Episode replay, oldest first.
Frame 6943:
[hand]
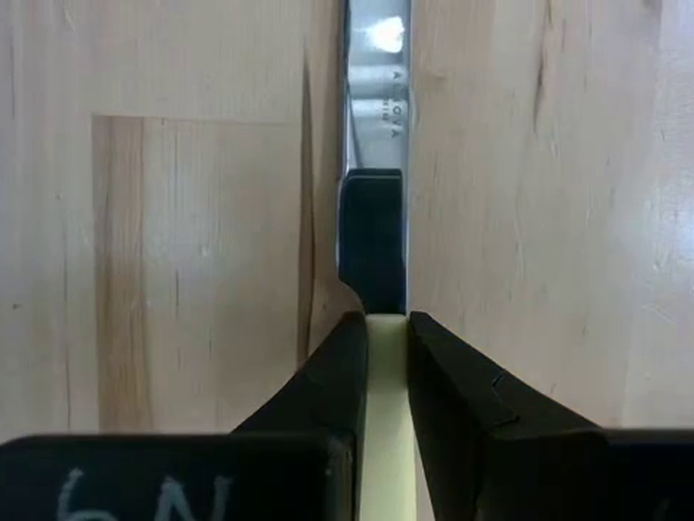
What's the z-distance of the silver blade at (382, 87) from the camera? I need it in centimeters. That's 10 cm.
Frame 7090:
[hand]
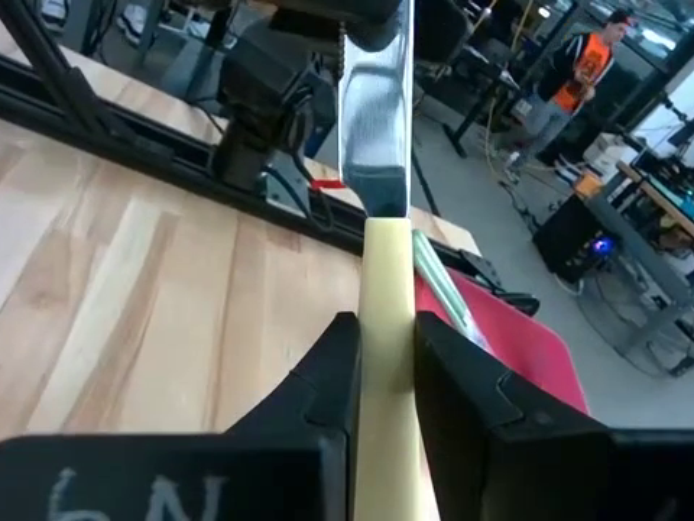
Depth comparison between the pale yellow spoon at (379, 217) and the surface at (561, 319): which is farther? I'd go with the surface at (561, 319).
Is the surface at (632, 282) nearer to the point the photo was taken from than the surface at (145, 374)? no
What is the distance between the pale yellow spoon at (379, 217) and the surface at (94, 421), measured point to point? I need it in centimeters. About 25 cm apart.
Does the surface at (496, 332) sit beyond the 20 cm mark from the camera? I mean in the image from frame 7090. yes
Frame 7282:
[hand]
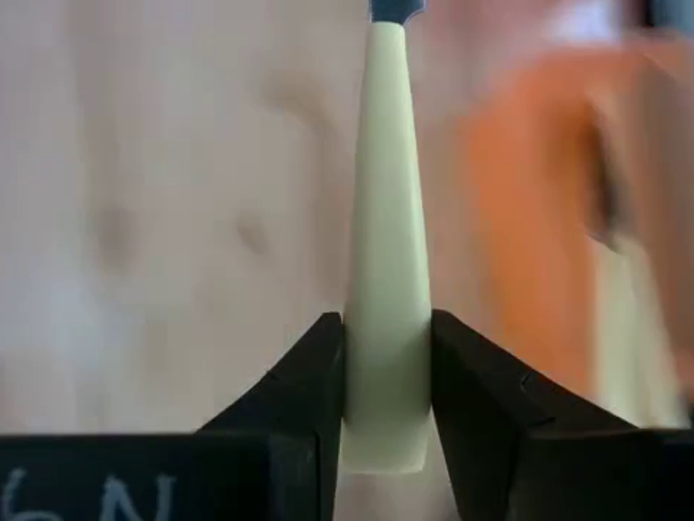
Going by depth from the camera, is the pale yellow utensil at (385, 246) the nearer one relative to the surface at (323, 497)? no
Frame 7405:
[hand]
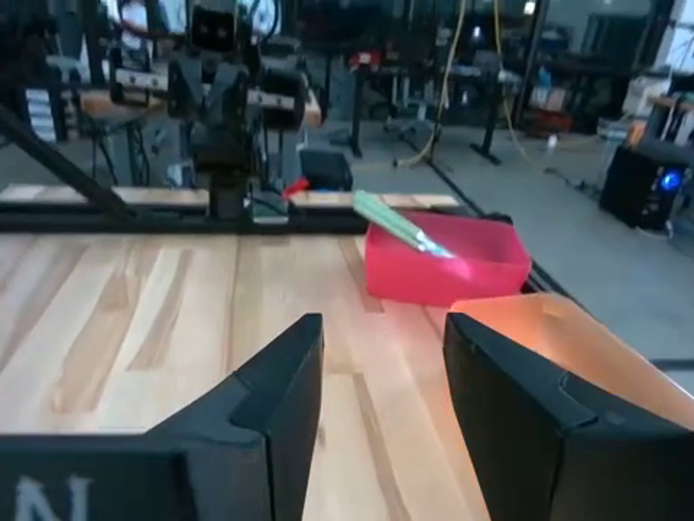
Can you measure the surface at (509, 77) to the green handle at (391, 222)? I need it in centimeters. Roughly 445 cm.
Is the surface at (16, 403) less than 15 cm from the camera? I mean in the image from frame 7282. no
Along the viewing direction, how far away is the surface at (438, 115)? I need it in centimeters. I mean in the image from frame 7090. 460 cm, roughly.
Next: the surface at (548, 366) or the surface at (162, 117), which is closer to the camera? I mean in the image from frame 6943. Pretty sure it's the surface at (162, 117).
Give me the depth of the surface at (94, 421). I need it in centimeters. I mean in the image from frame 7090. About 27 cm.
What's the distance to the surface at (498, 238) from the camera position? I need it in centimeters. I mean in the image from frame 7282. The surface at (498, 238) sits about 27 cm away.
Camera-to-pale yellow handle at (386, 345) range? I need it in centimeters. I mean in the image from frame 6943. Depth: 10 cm.
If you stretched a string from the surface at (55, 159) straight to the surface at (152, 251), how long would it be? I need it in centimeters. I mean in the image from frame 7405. Around 16 cm, point to point.
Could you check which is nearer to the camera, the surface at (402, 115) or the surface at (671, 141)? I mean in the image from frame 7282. The surface at (402, 115), it seems.
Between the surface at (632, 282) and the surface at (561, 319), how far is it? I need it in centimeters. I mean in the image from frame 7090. About 117 cm, straight-line.
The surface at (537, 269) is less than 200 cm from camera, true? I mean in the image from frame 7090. no
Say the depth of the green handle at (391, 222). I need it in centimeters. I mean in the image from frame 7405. It's 59 cm away.
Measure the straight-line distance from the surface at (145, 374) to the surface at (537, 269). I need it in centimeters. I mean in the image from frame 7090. Close to 325 cm.
